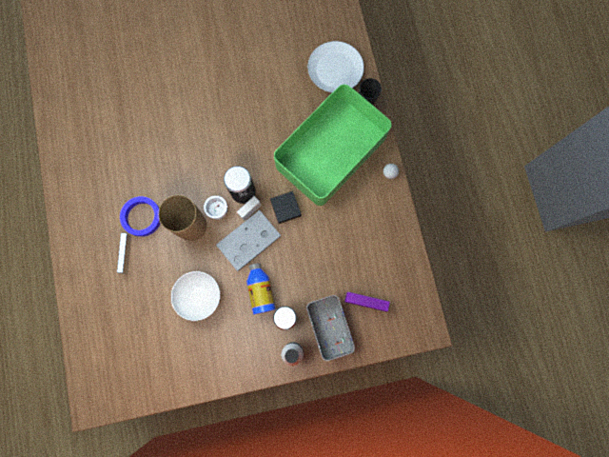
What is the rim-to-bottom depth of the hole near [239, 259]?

~0.5 centimeters

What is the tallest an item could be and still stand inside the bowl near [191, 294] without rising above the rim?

~5.4 centimeters

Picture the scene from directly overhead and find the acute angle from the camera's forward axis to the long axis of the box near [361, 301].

~77 deg

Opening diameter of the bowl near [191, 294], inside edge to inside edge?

~11.5 centimeters

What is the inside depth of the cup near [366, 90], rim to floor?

~7.3 centimeters

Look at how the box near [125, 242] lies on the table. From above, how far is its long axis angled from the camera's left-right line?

~88 deg

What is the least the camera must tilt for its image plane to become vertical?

~79 deg

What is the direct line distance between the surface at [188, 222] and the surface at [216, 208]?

~8.0 centimeters

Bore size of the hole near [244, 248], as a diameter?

~2.2 centimeters

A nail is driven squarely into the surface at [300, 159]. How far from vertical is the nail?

~0 deg

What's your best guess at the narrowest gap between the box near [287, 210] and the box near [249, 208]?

~2.7 centimeters

